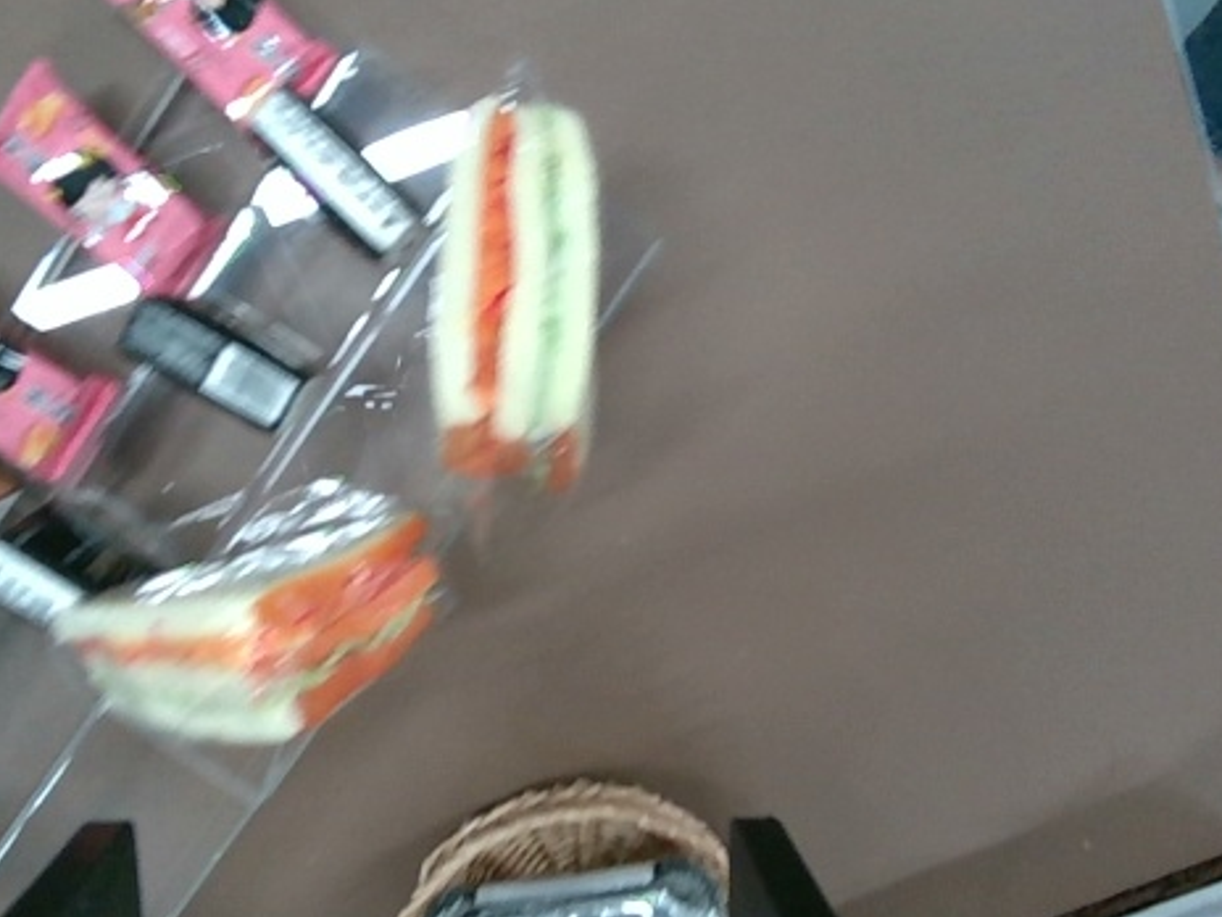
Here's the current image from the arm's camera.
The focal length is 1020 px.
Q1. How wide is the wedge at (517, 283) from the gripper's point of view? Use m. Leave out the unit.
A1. 0.054

